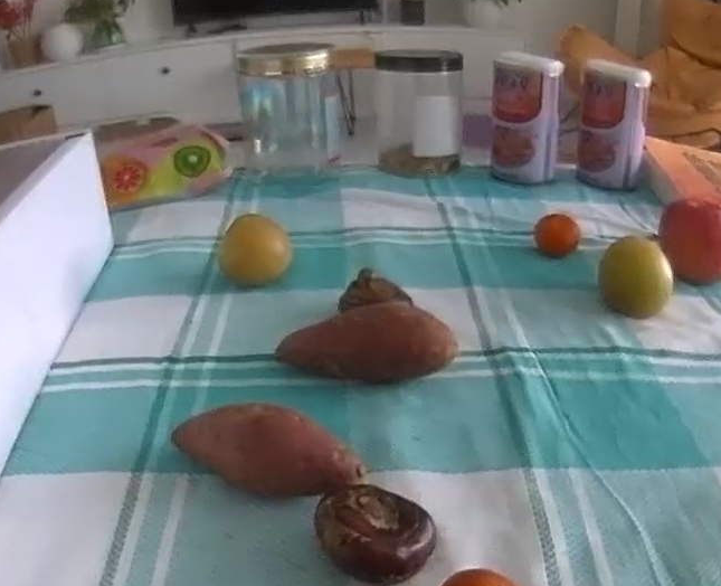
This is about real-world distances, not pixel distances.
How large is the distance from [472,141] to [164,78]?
2465mm

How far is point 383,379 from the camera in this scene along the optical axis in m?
0.351

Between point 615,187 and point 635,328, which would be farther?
point 615,187

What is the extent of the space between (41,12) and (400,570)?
3.260 metres

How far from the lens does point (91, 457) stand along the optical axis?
310 mm

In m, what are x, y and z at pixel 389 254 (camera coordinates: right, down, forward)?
(0.021, -0.028, 0.500)

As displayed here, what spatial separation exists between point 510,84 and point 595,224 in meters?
0.152

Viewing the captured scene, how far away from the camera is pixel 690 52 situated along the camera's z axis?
221.3cm

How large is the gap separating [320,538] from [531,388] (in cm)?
15.7

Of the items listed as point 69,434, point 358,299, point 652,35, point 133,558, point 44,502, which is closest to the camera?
point 133,558

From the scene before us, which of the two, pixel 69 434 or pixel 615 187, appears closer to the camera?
pixel 69 434

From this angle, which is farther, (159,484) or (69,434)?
(69,434)

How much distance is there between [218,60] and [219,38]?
10.0cm

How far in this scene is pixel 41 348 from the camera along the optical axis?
1.213 ft

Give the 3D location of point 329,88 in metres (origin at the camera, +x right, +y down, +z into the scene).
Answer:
(-0.027, -0.191, 0.621)

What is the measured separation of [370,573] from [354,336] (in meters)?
0.139

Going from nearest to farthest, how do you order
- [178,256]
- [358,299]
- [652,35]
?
1. [358,299]
2. [178,256]
3. [652,35]

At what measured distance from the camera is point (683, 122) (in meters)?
1.764

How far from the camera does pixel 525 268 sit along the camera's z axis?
481 mm

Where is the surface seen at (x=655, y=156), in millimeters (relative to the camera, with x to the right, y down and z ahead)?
(294, -152, 649)

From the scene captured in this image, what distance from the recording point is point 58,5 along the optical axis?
2766 millimetres

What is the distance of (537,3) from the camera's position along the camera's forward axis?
2.804 m

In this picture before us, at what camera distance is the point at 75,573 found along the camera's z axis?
9.76 inches
